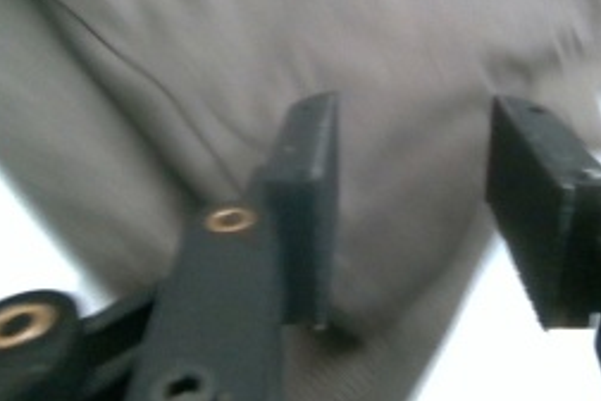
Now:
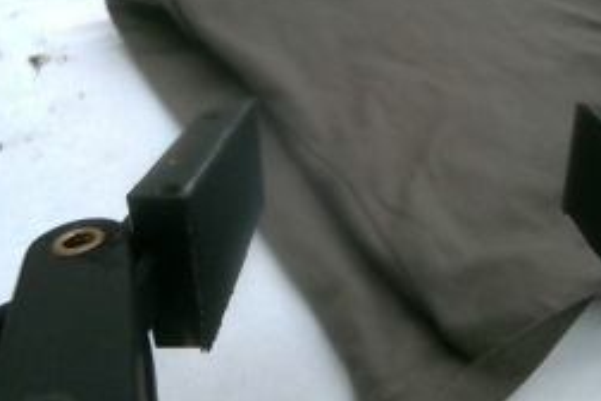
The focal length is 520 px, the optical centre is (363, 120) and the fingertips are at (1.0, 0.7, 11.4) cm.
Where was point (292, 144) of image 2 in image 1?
[71, 31]
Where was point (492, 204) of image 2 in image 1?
[379, 115]
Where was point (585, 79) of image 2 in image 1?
out of view
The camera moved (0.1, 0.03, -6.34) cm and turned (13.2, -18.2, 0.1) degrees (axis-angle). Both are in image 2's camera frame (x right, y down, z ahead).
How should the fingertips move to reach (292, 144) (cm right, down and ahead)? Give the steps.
Match in image 1: (71, 31)
Lens distortion: small
With the camera's turn undone = (71, 31) rotated by (-13.2, 18.2, -0.1) degrees = (263, 156)
Parallax in x = 263 − 292 = -29 px
Pixels from centre = 263 − 363 = -100 px
Depth = (focal length × move right − pixels from centre × move ahead) ÷ parallax = (520 × 0.1 − (-100) × (-6.34)) ÷ (-29) = (52 − 634) ÷ (-29) = -582 ÷ (-29) = 20.1 cm
Right of the camera = (x − centre x) × depth ÷ focal length = (292 − 363) × 20.1 ÷ 520 = -2.7 cm
Down from the camera = (y − centre y) × depth ÷ focal length = (144 − 120) × 20.1 ÷ 520 = 0.9 cm
Offset = (right, down, depth) − fingertips = (-2.7, 0.9, 20.1) − (1.0, 0.7, 11.4) = (-3.7, 0.2, 8.7) cm
Between the fingers? no
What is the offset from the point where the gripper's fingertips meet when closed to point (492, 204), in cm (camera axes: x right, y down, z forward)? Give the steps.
Match in image 1: (379, 115)
Lens distortion: small
With the camera's turn undone = (379, 115) rotated by (-13.2, 18.2, -0.1) degrees = (555, 241)
Parallax in x = 555 − 492 = 63 px
Pixels from centre = 555 − 363 = 192 px
Depth = (focal length × move right − pixels from centre × move ahead) ÷ parallax = (520 × 0.1 − 192 × (-6.34)) ÷ 63 = (52 − (-1217.28)) ÷ 63 = 1269.28 ÷ 63 = 20.1 cm
Right of the camera = (x − centre x) × depth ÷ focal length = (492 − 363) × 20.1 ÷ 520 = 5.0 cm
Down from the camera = (y − centre y) × depth ÷ focal length = (204 − 120) × 20.1 ÷ 520 = 3.2 cm
Offset = (right, down, depth) − fingertips = (5.0, 3.2, 20.1) − (1.0, 0.7, 11.4) = (4.0, 2.5, 8.7) cm
Between the fingers? no
